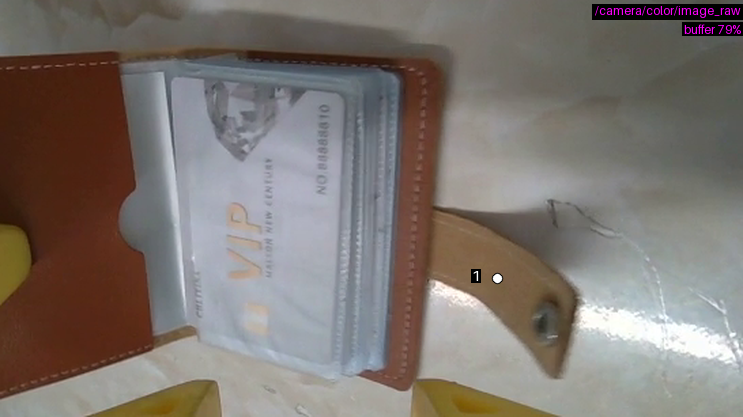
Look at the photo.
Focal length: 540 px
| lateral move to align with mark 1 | 48 millimetres to the right |
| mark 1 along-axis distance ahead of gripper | 50 millimetres |
